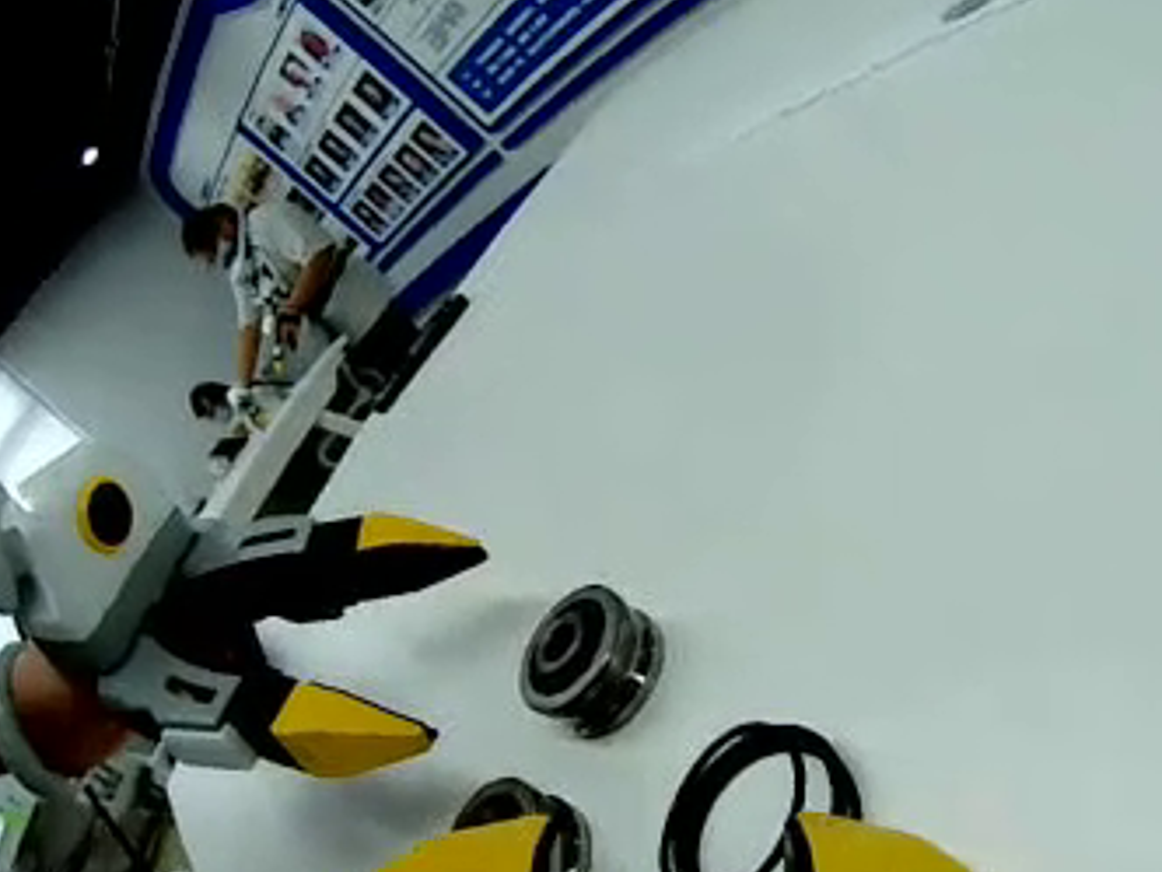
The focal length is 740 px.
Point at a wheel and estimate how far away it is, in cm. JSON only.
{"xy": [593, 663], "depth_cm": 19.0}
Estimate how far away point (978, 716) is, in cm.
12.8
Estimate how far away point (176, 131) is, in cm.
309.9
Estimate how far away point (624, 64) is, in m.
2.254
